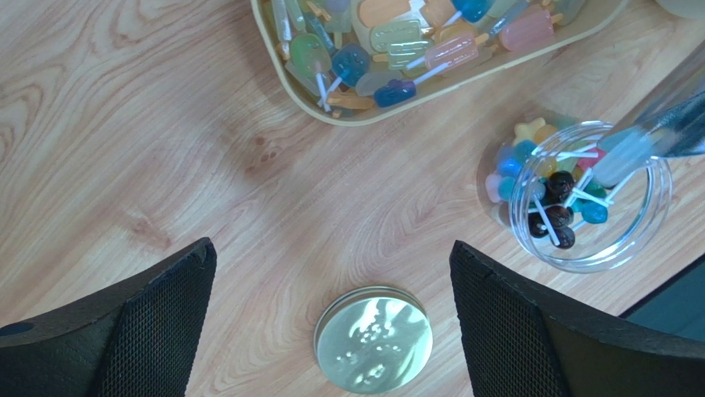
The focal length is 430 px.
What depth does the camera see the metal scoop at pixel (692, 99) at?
16 centimetres.
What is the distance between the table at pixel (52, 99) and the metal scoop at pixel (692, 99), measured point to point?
30 centimetres.
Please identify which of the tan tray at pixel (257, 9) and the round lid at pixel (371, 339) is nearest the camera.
The tan tray.
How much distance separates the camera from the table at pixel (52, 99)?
23 centimetres.
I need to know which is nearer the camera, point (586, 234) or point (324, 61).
Point (324, 61).
